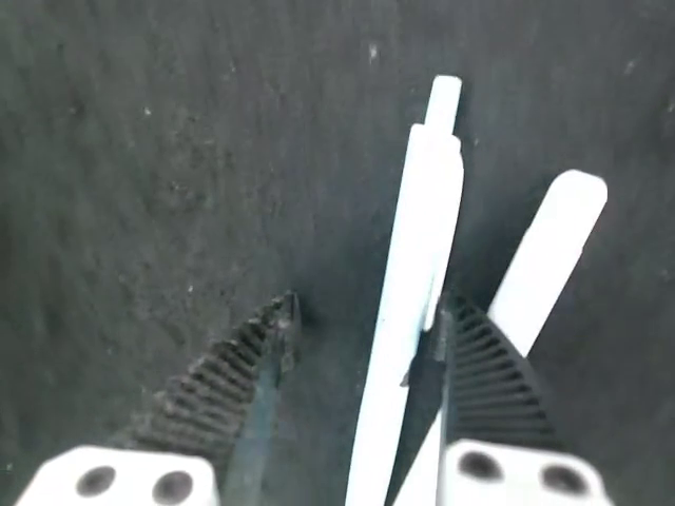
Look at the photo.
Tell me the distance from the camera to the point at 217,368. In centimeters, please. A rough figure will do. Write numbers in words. ten centimetres
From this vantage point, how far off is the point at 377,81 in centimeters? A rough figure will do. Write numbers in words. ten centimetres
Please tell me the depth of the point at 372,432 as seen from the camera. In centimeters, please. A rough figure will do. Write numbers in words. thirteen centimetres
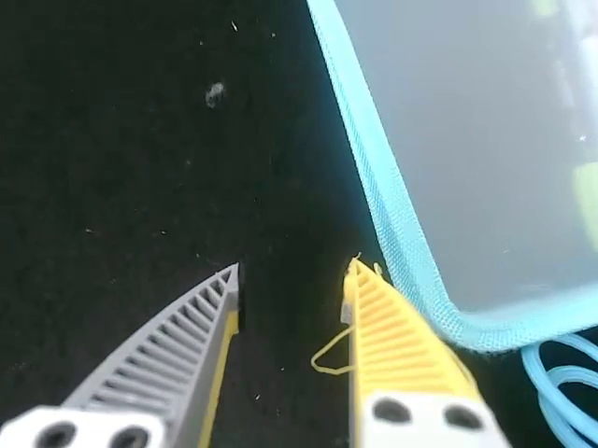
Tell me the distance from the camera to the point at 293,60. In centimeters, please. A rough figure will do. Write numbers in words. twenty-one centimetres
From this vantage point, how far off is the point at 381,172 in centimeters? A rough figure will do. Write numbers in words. seventeen centimetres
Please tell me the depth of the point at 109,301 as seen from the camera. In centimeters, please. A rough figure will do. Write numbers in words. eighteen centimetres
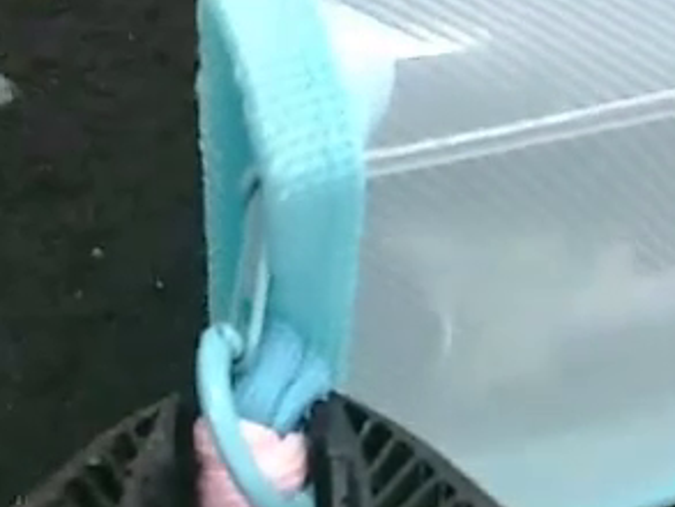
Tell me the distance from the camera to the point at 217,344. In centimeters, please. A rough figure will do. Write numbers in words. thirteen centimetres
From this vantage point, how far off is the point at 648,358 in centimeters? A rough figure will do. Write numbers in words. seventeen centimetres
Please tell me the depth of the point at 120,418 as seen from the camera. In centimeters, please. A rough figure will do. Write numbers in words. nineteen centimetres
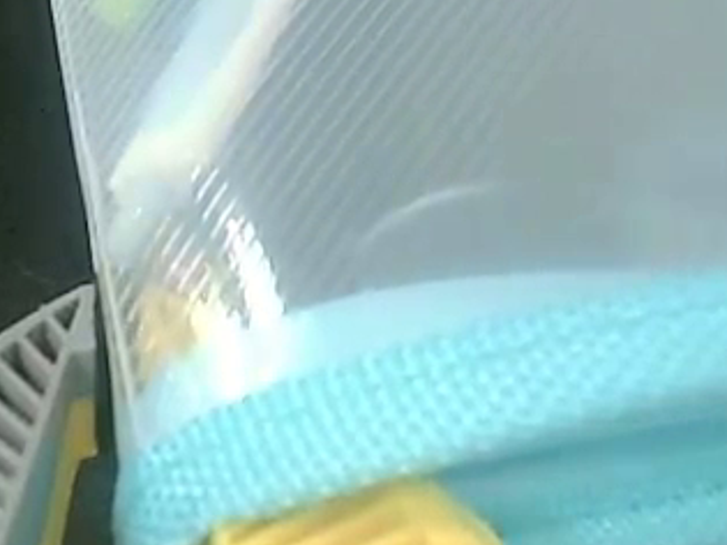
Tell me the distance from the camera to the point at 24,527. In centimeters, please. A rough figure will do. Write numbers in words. ten centimetres
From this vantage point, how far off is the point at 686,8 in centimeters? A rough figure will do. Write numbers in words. seventeen centimetres
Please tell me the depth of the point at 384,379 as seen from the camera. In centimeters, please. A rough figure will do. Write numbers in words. nine centimetres
